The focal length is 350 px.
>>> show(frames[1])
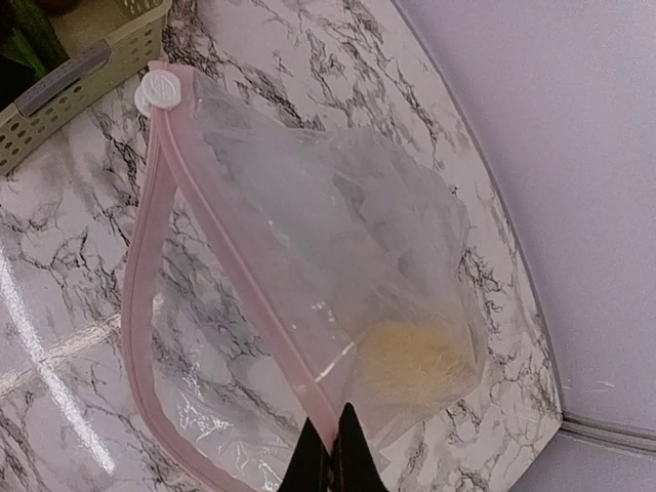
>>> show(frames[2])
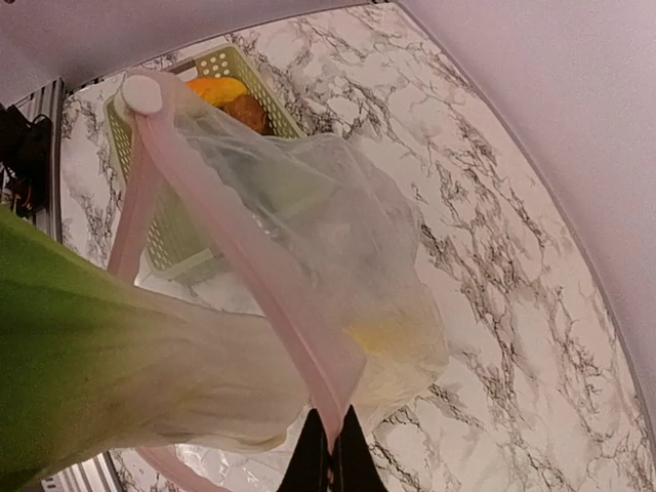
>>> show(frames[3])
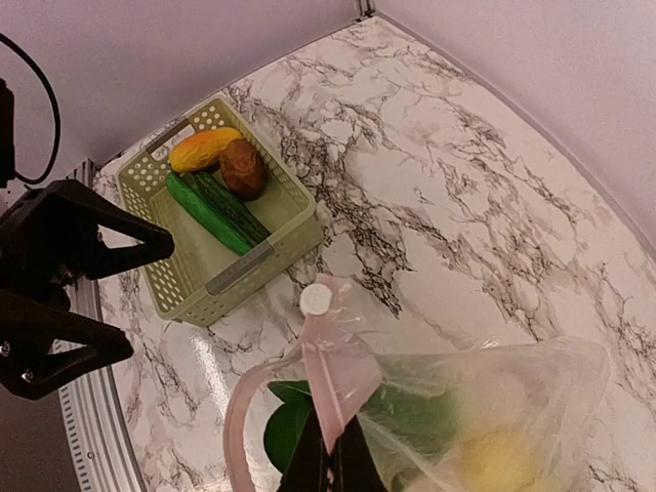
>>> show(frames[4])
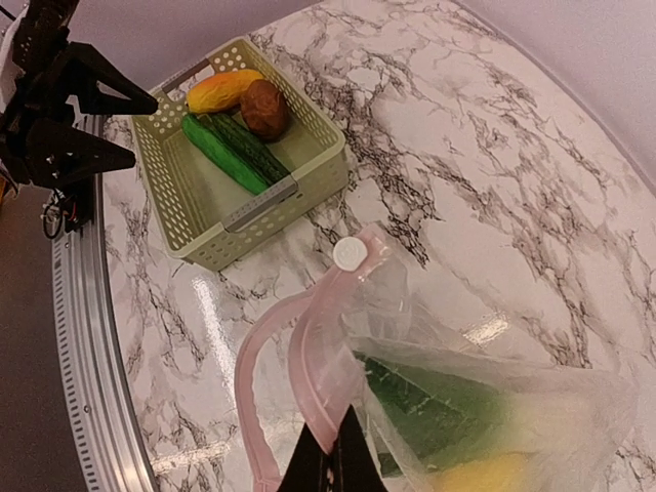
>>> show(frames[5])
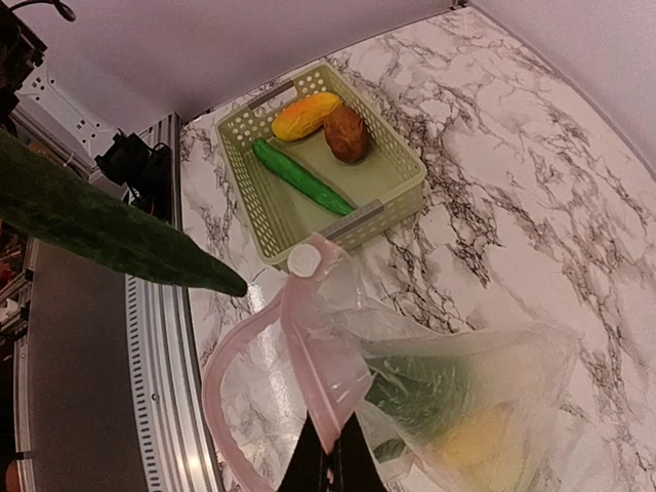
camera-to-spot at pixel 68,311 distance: 0.588 meters.
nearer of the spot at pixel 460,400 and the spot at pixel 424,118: The spot at pixel 460,400.
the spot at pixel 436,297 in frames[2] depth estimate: 0.408 meters.
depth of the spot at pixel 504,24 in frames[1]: 0.331 meters.
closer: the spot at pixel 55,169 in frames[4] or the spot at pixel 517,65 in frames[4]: The spot at pixel 55,169 in frames[4].
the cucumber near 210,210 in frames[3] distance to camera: 0.471 meters.
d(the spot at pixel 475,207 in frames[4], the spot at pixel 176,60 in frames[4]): 0.650 meters.
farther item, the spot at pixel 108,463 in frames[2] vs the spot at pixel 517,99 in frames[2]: The spot at pixel 517,99 in frames[2].
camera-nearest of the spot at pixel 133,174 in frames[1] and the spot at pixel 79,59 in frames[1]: The spot at pixel 79,59 in frames[1].
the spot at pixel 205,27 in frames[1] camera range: 0.312 meters.
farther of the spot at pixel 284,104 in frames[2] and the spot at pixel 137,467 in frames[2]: The spot at pixel 284,104 in frames[2].
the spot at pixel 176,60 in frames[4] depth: 0.641 meters.
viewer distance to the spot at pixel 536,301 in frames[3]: 0.336 meters.
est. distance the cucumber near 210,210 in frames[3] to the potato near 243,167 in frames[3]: 0.076 meters.
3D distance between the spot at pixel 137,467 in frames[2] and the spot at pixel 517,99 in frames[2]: 0.755 meters.
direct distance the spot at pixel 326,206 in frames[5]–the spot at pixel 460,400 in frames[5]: 0.296 meters.
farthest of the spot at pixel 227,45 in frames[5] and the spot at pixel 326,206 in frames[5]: The spot at pixel 227,45 in frames[5].
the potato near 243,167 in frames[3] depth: 0.455 meters.
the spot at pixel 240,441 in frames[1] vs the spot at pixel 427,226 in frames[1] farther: The spot at pixel 427,226 in frames[1].
